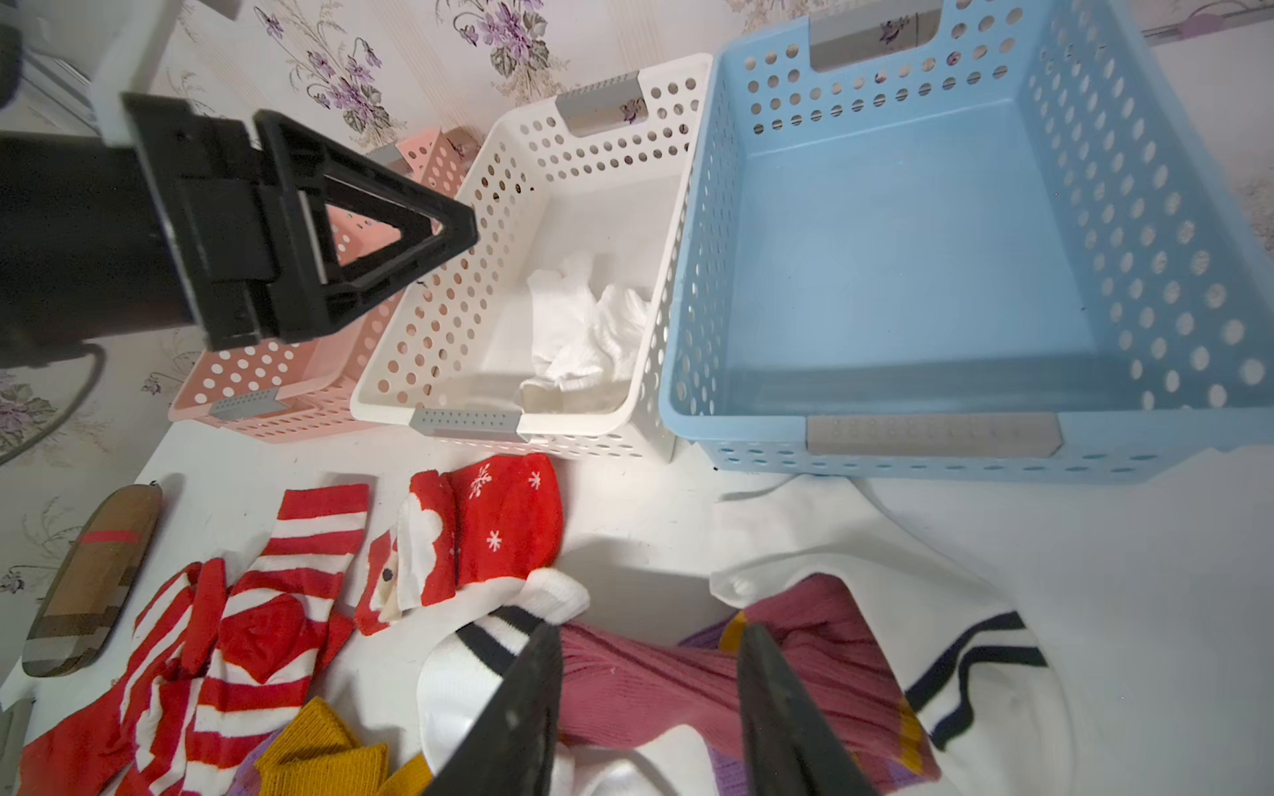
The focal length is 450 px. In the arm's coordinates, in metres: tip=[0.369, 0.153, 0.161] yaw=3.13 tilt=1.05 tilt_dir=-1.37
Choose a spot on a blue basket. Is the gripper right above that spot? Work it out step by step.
Blue basket: pixel (975, 277)
Going straight down, the gripper lands at: (755, 672)
Gap right in the image ≈ 0.155 m
Gap up in the image ≈ 0.191 m
Image right, in the arm's axes = (cos(yaw), sin(yaw)) = (cos(3.13), sin(3.13)) = (-1.000, 0.012)
Image up, in the arm's axes = (-sin(yaw), cos(yaw)) = (-0.012, -1.000)
Move = gap right · image right + gap up · image up = 0.155 · (-1.000, 0.012) + 0.191 · (-0.012, -1.000) = (-0.157, -0.189) m
Target = tip + move = (0.369, 0.153) + (-0.157, -0.189) = (0.212, -0.036) m
Distance to move = √((-0.157)² + (-0.189)²) = 0.246 m
Lined up (within 0.02 m)? 0.246 ≥ 0.02, so no
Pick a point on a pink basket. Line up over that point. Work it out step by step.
Pink basket: pixel (249, 404)
Going straight down, the gripper lands at: (755, 672)
Gap right in the image ≈ -0.350 m
Gap up in the image ≈ 0.164 m
Image right, in the arm's axes = (cos(yaw), sin(yaw)) = (cos(3.13), sin(3.13)) = (-1.000, 0.012)
Image up, in the arm's axes = (-sin(yaw), cos(yaw)) = (-0.012, -1.000)
Move = gap right · image right + gap up · image up = -0.350 · (-1.000, 0.012) + 0.164 · (-0.012, -1.000) = (0.348, -0.168) m
Target = tip + move = (0.369, 0.153) + (0.348, -0.168) = (0.717, -0.015) m
Distance to move = √(0.348² + (-0.168)²) = 0.386 m
Lined up already (within 0.02 m)? 0.386 ≥ 0.02, so no
